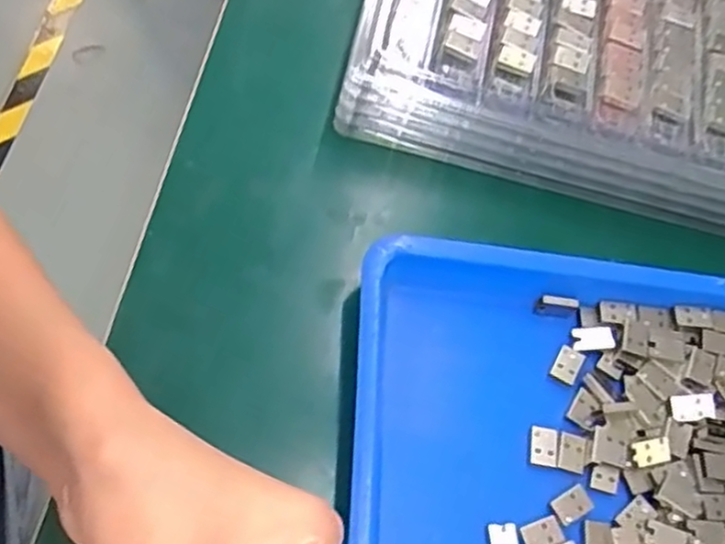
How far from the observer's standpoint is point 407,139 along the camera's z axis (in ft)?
1.329

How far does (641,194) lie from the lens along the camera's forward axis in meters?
0.410

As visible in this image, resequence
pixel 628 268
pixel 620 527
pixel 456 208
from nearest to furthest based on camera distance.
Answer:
pixel 620 527, pixel 628 268, pixel 456 208

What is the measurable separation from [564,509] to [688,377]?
0.302 feet

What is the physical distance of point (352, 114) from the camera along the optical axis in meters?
0.398

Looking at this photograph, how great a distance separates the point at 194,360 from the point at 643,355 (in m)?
0.214

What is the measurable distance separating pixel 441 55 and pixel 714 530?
0.851 feet

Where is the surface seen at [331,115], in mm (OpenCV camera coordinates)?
(-18, -82, 403)

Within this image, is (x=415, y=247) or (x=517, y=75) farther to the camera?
(x=517, y=75)

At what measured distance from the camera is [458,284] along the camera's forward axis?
1.180 ft

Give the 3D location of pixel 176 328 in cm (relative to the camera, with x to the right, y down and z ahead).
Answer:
(-8.9, 2.7, 34.1)

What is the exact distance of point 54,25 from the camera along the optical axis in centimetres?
140.4

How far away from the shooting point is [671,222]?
0.422 meters

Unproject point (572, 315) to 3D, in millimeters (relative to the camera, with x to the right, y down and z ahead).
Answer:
(102, 23, 372)

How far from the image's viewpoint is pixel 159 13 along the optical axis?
145.3 cm

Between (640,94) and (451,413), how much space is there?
196mm

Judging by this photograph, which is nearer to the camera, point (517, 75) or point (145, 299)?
point (145, 299)

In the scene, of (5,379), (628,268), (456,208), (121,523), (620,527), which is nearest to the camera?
(121,523)

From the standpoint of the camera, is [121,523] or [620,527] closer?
[121,523]

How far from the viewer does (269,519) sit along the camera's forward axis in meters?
0.208

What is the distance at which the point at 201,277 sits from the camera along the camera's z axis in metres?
0.347

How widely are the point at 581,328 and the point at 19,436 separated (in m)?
0.260

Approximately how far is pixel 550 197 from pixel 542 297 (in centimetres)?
7.2
